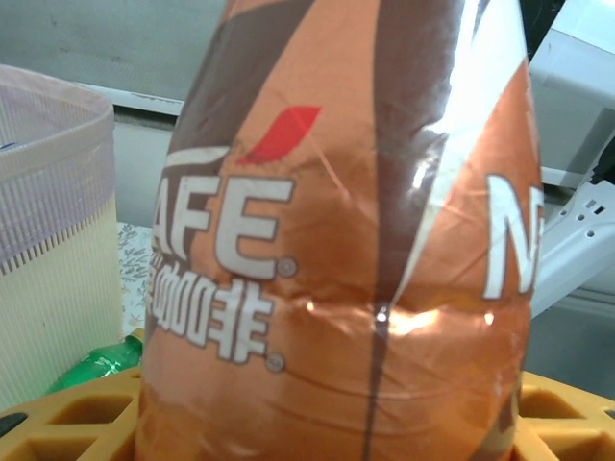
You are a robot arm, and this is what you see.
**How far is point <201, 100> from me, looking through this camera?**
Roughly 6.3cm.

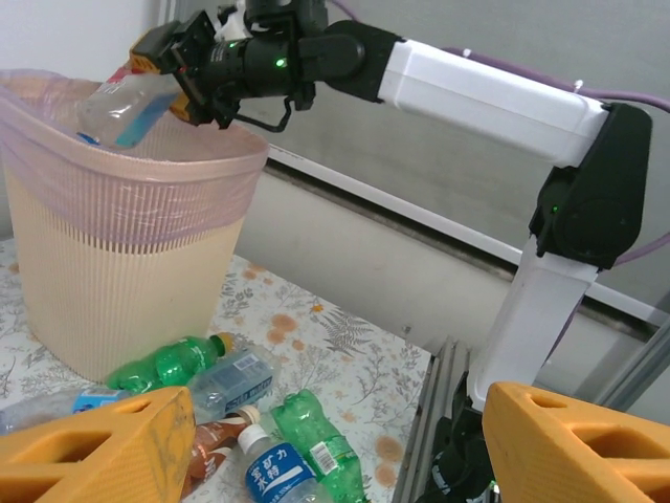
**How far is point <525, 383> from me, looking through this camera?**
Roughly 42.3cm.

